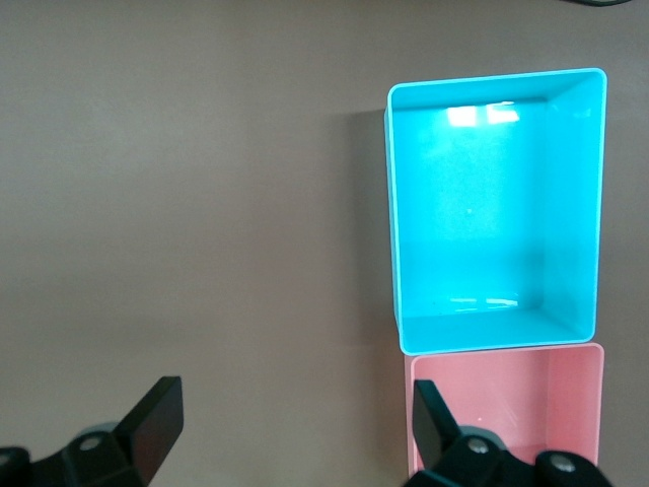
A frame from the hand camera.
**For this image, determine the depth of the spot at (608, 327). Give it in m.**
Estimated at 0.578 meters.

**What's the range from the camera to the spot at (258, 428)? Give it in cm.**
About 60.9 centimeters.

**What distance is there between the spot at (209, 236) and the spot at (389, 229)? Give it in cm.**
It's about 25.7 centimeters.

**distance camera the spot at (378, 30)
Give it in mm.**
It's roughly 510 millimeters from the lens.

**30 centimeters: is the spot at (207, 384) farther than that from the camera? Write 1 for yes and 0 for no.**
1

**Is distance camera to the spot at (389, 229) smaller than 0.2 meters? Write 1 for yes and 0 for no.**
0

